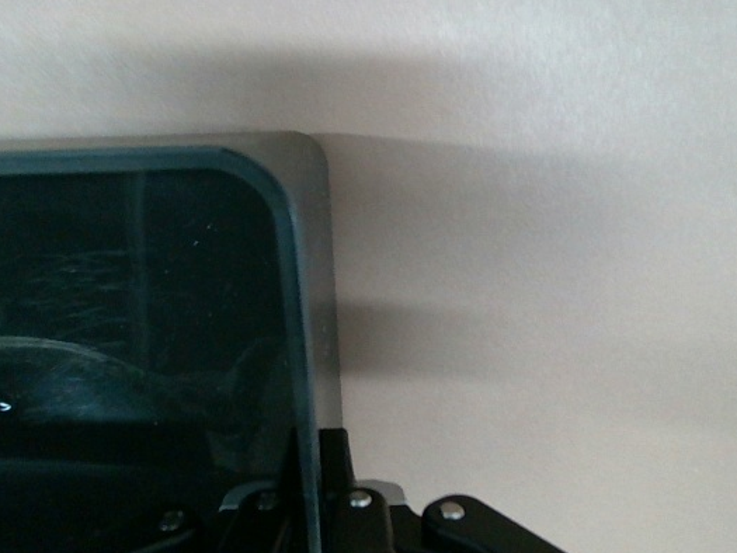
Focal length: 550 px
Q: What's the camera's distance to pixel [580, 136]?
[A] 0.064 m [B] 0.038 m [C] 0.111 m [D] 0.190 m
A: D
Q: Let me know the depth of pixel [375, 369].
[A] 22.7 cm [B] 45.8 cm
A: A
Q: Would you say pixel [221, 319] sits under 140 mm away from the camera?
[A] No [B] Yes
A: A
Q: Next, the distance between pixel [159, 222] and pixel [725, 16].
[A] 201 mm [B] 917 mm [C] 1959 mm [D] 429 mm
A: A
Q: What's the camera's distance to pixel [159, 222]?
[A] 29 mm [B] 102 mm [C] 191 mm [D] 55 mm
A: C
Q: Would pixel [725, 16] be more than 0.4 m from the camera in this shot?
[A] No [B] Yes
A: A
